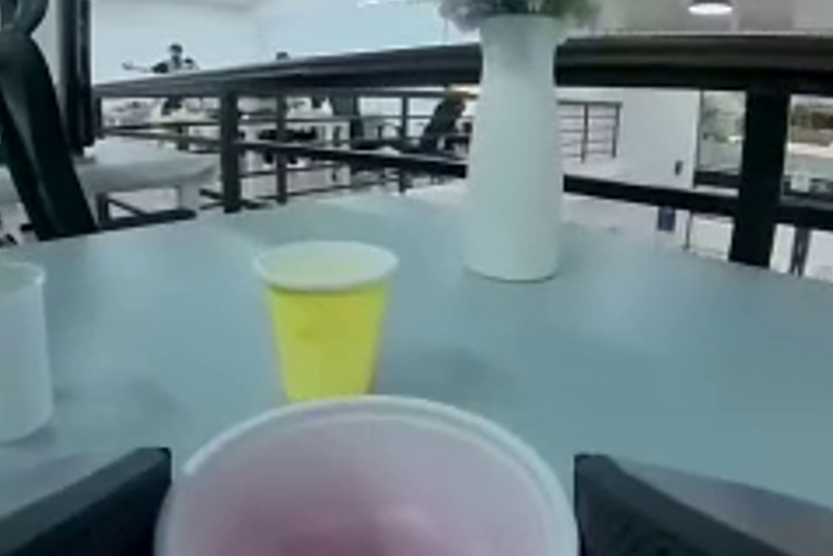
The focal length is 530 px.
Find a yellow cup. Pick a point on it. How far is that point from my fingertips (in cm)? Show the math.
Where the fingertips would meet: at (340, 458), depth ≈ 10.7 cm
Yellow cup: at (327, 319), depth ≈ 25.8 cm
Ahead = object depth − fingertip depth = 25.8 − 10.7 = 15.1 cm
Right of the fingertips ≈ -1.6 cm
Down from the fingertips ≈ 0.2 cm
Straight-line distance = √(ahead² + right² + down²) = √(15.1² + (-1.6)² + 0.2²) = 15.2 cm
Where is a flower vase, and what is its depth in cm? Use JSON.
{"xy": [512, 166], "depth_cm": 47.3}
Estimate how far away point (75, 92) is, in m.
1.218
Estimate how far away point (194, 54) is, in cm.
498.3
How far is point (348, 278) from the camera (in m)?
0.277
